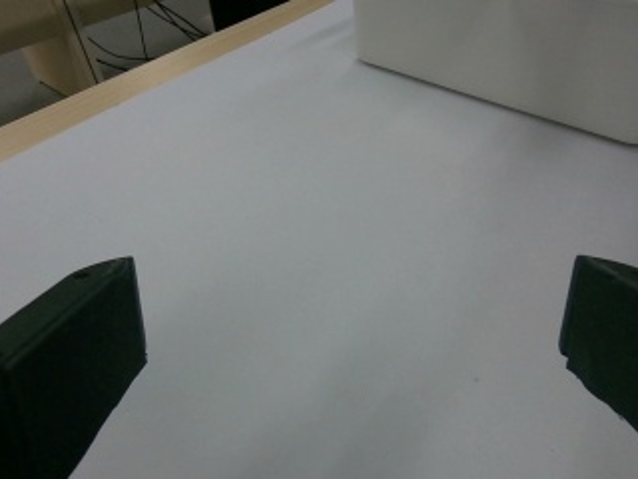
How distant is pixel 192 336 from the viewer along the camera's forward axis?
0.21 m

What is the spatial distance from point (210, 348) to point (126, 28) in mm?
2308

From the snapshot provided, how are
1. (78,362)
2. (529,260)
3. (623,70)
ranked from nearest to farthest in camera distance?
(78,362) → (529,260) → (623,70)

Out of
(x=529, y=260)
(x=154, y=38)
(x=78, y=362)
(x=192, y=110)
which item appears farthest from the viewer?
(x=154, y=38)

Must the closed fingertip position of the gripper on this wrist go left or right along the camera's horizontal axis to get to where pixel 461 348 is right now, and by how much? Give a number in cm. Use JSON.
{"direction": "right", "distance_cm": 6.0}

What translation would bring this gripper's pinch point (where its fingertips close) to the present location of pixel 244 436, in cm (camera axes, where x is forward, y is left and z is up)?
(6.7, 4.1, -7.5)

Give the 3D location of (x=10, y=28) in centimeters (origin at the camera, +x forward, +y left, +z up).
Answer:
(134.8, 97.1, 66.3)

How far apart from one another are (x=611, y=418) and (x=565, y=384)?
2.1 centimetres

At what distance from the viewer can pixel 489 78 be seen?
0.34 meters

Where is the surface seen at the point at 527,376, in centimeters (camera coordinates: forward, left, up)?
(19.8, -9.5, -6.3)

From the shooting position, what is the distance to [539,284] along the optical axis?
234 mm

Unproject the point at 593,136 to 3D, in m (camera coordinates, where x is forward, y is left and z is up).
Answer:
(0.327, -0.208, 0.078)

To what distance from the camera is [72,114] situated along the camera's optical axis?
0.41 m

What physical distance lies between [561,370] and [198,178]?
0.25 m

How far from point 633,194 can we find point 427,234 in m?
0.14

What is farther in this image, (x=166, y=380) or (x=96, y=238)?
(x=96, y=238)

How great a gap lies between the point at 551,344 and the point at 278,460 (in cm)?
13.9

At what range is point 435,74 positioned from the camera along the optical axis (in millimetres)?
372

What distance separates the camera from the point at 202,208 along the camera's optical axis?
28.3cm

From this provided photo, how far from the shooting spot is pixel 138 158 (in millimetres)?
323

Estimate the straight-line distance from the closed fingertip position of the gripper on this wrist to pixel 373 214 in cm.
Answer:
16.6

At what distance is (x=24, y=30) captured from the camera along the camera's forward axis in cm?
138.1

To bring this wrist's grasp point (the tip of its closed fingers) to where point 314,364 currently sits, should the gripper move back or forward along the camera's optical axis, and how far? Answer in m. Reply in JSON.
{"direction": "forward", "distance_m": 0.091}

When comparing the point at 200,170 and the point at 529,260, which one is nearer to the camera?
the point at 529,260

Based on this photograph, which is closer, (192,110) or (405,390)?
(405,390)

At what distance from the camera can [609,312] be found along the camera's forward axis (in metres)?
0.08

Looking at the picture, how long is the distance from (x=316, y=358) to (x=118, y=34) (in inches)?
90.72
